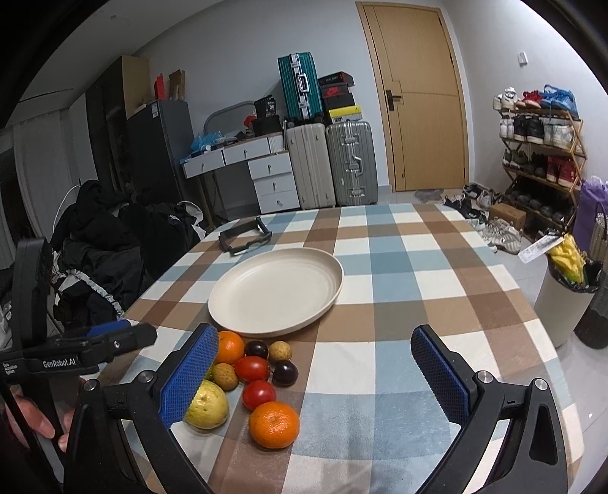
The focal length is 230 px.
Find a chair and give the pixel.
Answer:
[103, 251]

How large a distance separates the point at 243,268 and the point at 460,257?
0.37 m

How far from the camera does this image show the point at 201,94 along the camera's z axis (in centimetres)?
174.7

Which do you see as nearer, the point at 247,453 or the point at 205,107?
the point at 247,453

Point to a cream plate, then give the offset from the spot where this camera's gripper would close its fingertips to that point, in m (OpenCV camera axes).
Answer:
(277, 289), offset (-0.058, 0.003, 0.218)

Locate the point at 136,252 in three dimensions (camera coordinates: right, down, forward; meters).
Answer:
(-0.596, -0.037, 0.611)

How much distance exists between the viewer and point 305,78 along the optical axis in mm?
1374

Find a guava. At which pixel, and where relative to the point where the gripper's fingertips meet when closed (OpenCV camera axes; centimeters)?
[207, 405], offset (-9.1, 8.2, 2.4)

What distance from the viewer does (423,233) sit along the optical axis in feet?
1.42

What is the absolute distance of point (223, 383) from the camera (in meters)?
0.20

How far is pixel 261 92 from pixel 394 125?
1.34 m

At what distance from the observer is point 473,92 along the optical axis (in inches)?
57.76

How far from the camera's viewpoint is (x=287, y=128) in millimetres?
1611

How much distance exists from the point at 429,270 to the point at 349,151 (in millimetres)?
1543

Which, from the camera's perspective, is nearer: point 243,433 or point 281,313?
point 243,433

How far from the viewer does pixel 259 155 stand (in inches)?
66.64

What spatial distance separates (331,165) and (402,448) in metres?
1.83

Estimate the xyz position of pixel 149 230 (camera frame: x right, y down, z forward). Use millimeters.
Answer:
(-618, -124, 704)

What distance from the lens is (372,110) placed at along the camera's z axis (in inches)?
72.30

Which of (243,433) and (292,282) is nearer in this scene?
(243,433)
